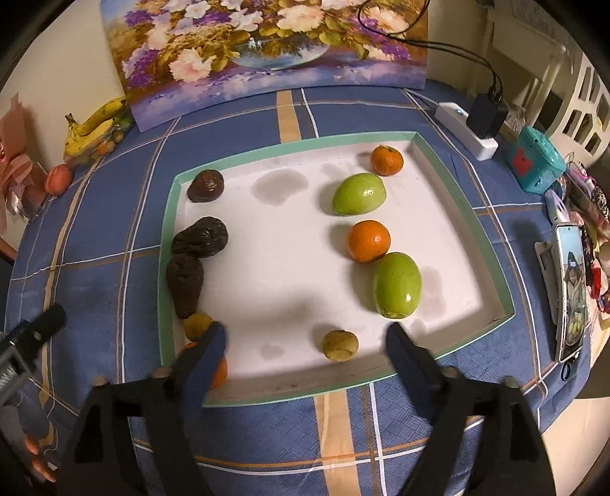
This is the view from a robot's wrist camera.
To drag the power strip away from the centre of the photo, which way should it be pulled, left or right? Answer: right
If the camera's view of one object were obstructed by the other after lining them up, which would be getting obstructed, the orange at (369, 240) or the power strip? Answer: the power strip
Which half of a non-mirrored copy of this photo contains the power strip, right or left? Answer: right
If paint floods the photo upward from the bottom, does the power strip stay clear of it longer than the orange at (369, 240)? Answer: yes
For an observer way out past the power strip and the orange at (369, 240), facing the camera, which would be the background object, the orange at (369, 240) or the power strip? Answer: the orange
Cropping slivers off the image's lower edge, which object is lost sooner, the orange at (369, 240) or the power strip? Answer: the orange
